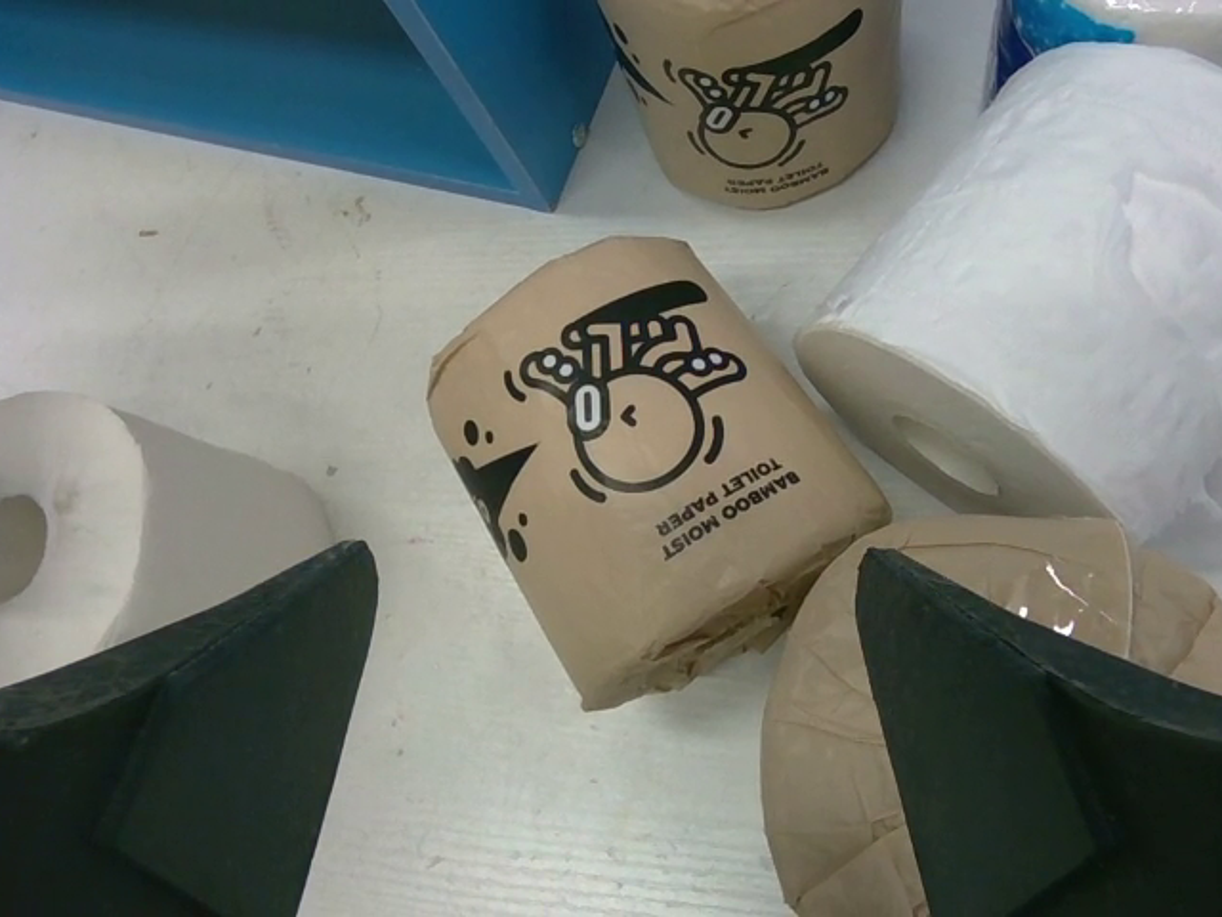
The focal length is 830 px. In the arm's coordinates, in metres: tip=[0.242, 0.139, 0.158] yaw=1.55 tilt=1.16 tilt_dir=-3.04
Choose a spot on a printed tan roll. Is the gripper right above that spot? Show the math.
Printed tan roll: pixel (673, 488)
Going straight down, the gripper lands at: (684, 593)
Offset right in the picture ~ -0.003 m
Offset up in the picture ~ 0.027 m
Picture right, in the arm's axes = (cos(yaw), sin(yaw)) = (cos(1.55), sin(1.55)) = (0.021, 1.000)
Picture up, in the arm's axes = (-sin(yaw), cos(yaw)) = (-1.000, 0.021)
Move = offset right * picture right + offset up * picture up = -0.003 * (0.021, 1.000) + 0.027 * (-1.000, 0.021) = (-0.027, -0.002) m
Goal = tip + move = (0.242, 0.139) + (-0.027, -0.002) = (0.215, 0.137) m
Length of the move = sqrt((-0.027)**2 + (-0.002)**2) = 0.027 m
Lined up (within 0.02 m)? 0.027 >= 0.02, so no
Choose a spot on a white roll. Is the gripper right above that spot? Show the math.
White roll: pixel (1049, 348)
Going straight down, the gripper lands at: (684, 593)
Offset right in the picture ~ 0.088 m
Offset up in the picture ~ 0.052 m
Picture right, in the arm's axes = (cos(yaw), sin(yaw)) = (cos(1.55), sin(1.55)) = (0.021, 1.000)
Picture up, in the arm's axes = (-sin(yaw), cos(yaw)) = (-1.000, 0.021)
Move = offset right * picture right + offset up * picture up = 0.088 * (0.021, 1.000) + 0.052 * (-1.000, 0.021) = (-0.050, 0.089) m
Goal = tip + move = (0.242, 0.139) + (-0.050, 0.089) = (0.192, 0.228) m
Length of the move = sqrt((-0.050)**2 + 0.089**2) = 0.102 m
Lined up (within 0.02 m)? 0.102 >= 0.02, so no
